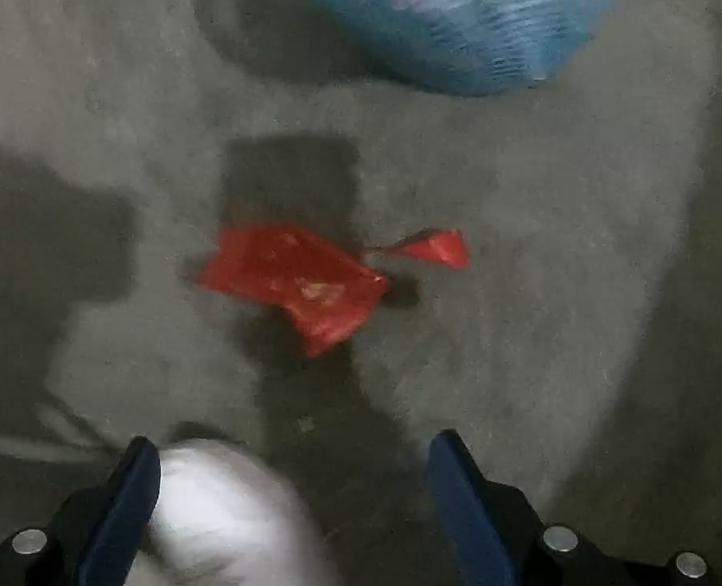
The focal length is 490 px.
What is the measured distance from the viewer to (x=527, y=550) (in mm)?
77

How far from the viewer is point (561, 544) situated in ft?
0.244

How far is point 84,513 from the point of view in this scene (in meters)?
0.076

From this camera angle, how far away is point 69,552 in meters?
0.066
